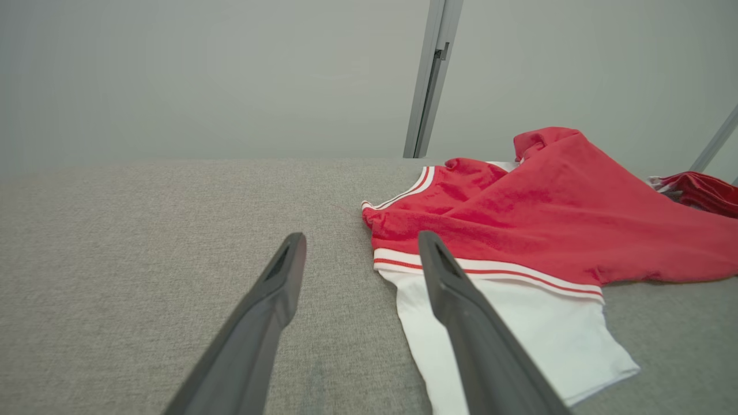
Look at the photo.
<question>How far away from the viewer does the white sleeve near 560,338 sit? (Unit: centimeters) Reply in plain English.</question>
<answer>The z-distance from the camera to the white sleeve near 560,338 is 17.6 centimeters.</answer>
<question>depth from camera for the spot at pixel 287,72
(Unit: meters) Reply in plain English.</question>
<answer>The spot at pixel 287,72 is at a depth of 0.556 meters.</answer>
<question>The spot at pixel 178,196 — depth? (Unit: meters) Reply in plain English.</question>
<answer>The distance between the lens and the spot at pixel 178,196 is 0.271 meters.</answer>
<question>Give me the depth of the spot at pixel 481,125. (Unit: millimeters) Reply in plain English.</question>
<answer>The distance from the camera to the spot at pixel 481,125 is 712 millimeters.</answer>
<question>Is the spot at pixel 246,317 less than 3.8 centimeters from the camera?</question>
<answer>no</answer>
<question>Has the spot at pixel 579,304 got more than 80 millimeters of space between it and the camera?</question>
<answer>yes</answer>
